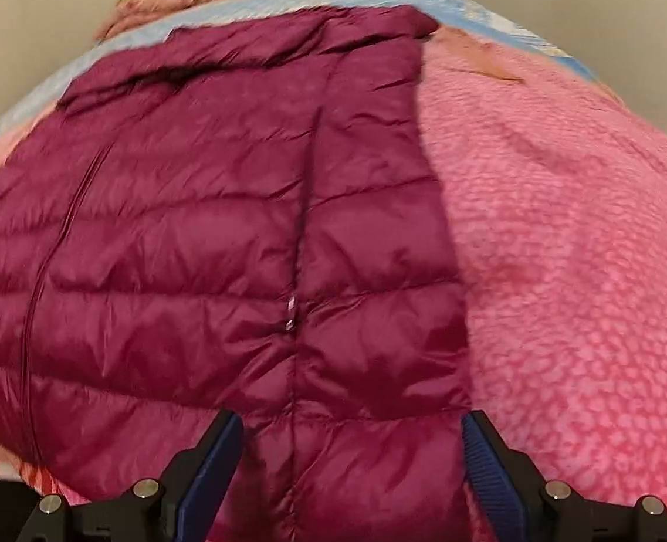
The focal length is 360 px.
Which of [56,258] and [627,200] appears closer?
[627,200]

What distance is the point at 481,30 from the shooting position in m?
0.41

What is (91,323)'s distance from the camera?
0.454 ft

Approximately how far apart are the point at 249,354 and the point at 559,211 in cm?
14.5

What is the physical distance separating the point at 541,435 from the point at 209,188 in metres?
0.18

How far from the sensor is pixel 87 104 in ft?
0.93

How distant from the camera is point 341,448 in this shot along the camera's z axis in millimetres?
100

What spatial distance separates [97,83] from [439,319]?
40.9cm

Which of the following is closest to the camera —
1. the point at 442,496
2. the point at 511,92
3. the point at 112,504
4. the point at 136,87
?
the point at 112,504

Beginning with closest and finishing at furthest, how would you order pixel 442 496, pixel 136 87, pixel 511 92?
1. pixel 442 496
2. pixel 511 92
3. pixel 136 87

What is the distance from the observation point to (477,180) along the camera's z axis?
6.22 inches

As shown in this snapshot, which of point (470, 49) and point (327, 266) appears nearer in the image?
point (327, 266)

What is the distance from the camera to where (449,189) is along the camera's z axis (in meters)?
0.16

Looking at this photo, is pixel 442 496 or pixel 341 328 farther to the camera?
pixel 341 328

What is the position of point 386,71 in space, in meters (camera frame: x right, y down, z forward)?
(0.034, -0.138, 0.221)

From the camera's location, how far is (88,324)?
0.14 meters

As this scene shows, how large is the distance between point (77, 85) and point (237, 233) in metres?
0.36

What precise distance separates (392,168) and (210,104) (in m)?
0.15

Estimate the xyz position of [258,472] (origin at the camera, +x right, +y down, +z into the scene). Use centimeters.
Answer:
(-2.4, 6.2, 9.9)

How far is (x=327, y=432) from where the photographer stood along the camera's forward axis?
0.347 ft

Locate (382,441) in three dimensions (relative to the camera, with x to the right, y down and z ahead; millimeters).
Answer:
(15, 51, 100)

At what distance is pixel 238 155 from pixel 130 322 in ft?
0.33

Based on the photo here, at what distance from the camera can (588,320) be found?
0.355ft
